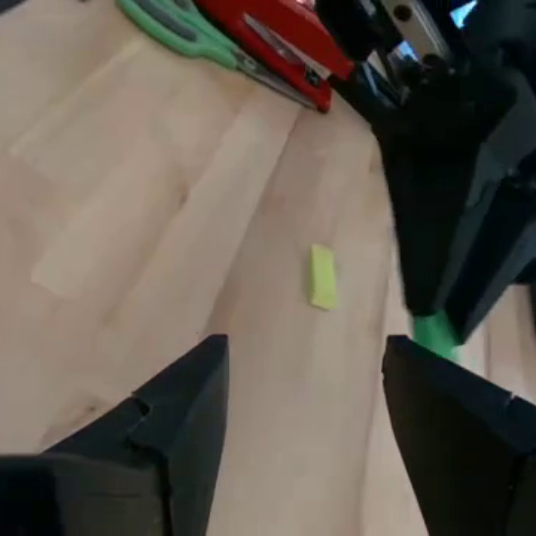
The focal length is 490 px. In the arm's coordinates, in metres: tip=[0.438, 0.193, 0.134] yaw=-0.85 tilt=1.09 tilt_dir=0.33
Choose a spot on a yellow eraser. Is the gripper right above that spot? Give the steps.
Yellow eraser: pixel (322, 279)
Going straight down, the gripper lands at: (90, 471)
Gap right in the picture ~ 0.143 m
Gap up in the picture ~ 0.155 m
Picture right, in the arm's axes = (cos(yaw), sin(yaw)) = (cos(-0.85), sin(-0.85)) = (0.660, -0.751)
Picture up, in the arm's axes = (-sin(yaw), cos(yaw)) = (0.751, 0.660)
Move = gap right * picture right + gap up * picture up = 0.143 * (0.660, -0.751) + 0.155 * (0.751, 0.660) = (0.211, -0.005) m
Goal = tip + move = (0.438, 0.193) + (0.211, -0.005) = (0.649, 0.188) m
Distance to move = sqrt(0.211**2 + (-0.005)**2) = 0.211 m
Lined up (within 0.02 m)? 0.211 >= 0.02, so no
